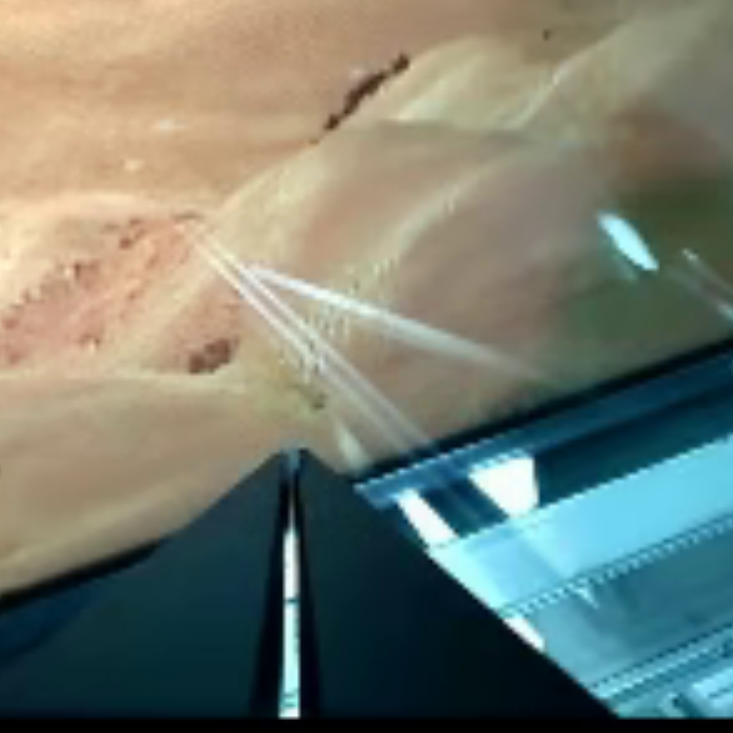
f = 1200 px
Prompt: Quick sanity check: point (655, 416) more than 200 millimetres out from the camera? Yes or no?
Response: yes

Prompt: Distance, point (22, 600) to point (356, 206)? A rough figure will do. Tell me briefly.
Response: Best guess: 154 millimetres.

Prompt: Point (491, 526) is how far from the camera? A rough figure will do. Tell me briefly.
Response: Estimated at 423 millimetres.

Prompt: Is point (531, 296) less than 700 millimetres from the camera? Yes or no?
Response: yes

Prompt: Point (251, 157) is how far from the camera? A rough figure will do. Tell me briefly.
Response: Somewhere near 326 millimetres.

